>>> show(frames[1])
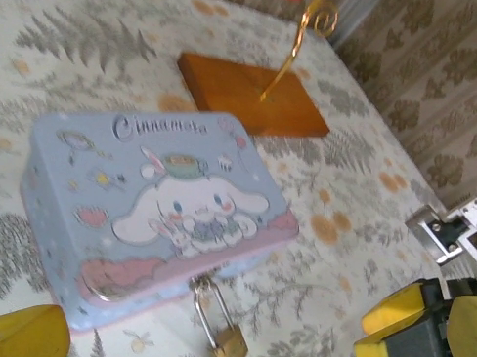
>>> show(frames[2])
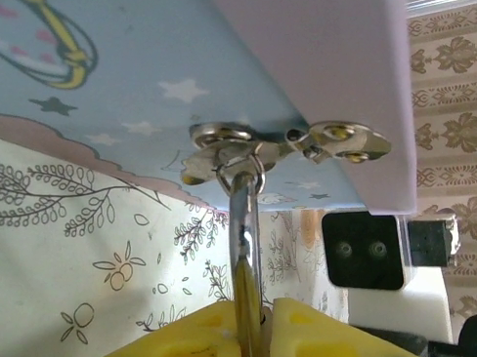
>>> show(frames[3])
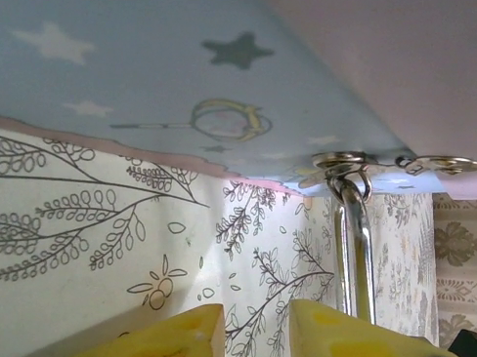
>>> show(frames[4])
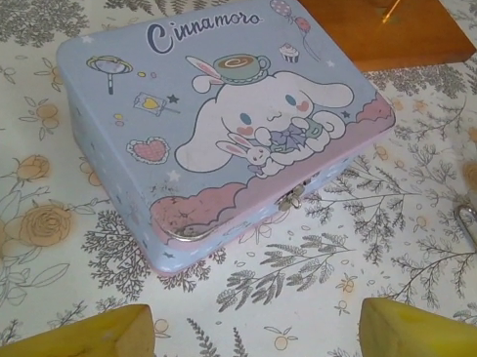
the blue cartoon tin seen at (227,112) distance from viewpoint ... 20.8cm
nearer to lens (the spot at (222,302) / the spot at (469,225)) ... The spot at (222,302)
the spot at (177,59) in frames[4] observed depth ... 21.6cm
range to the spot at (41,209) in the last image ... 23.0cm
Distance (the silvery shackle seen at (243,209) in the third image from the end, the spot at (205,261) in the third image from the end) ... 8.3cm
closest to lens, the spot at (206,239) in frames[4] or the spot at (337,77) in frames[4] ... The spot at (206,239) in frames[4]
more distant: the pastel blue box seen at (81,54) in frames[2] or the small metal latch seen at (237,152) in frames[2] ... The small metal latch
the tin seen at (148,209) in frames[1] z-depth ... 24.3cm
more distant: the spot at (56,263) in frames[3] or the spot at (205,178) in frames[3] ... The spot at (205,178) in frames[3]
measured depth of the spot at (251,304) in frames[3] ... 13.0cm
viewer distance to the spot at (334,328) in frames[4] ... 24.5cm
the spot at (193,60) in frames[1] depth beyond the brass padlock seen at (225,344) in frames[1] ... 19.9cm
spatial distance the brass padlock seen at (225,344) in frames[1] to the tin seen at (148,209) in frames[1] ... 11.5cm
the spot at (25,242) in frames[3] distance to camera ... 7.0cm
